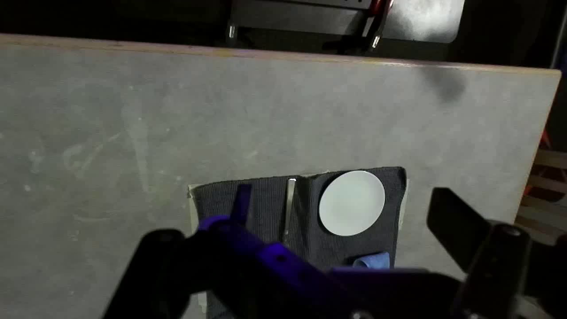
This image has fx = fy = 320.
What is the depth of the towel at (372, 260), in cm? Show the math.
Physical size ≈ 7.7 cm
Edge pixels: (354, 260), (389, 260)
Size in the image = 389 − 354 = 35 px
Distance from the camera = focal length × physical size ÷ size in the image = 320 × 7.7 ÷ 35 = 70.4 cm
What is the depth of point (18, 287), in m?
0.53
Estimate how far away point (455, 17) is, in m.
0.61
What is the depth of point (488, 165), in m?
0.72
